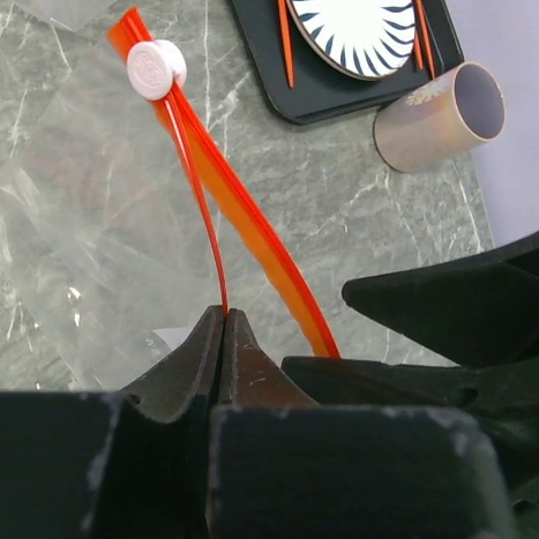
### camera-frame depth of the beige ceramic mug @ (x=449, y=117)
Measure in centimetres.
45.3 cm

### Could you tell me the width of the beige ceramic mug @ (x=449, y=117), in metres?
0.078 m

